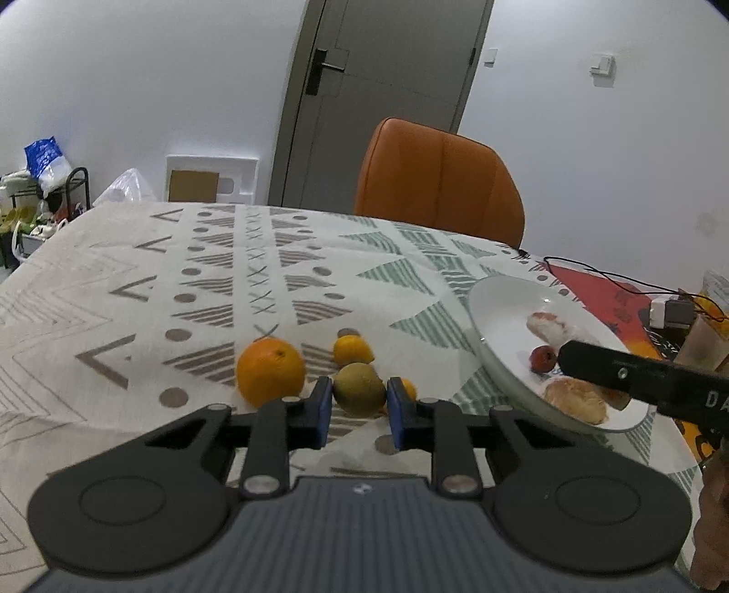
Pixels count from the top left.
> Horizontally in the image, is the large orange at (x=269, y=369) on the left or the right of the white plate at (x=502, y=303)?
left
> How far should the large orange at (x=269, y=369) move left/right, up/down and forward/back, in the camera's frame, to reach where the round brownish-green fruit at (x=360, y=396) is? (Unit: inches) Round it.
right by 2, down by 0, back by 1
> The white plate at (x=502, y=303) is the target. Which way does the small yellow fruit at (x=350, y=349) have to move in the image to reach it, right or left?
right
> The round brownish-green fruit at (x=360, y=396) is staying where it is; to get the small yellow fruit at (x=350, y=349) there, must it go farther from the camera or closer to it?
closer
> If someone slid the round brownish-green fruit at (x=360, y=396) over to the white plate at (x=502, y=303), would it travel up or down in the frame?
up
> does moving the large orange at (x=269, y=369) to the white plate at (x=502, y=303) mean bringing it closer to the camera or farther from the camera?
farther
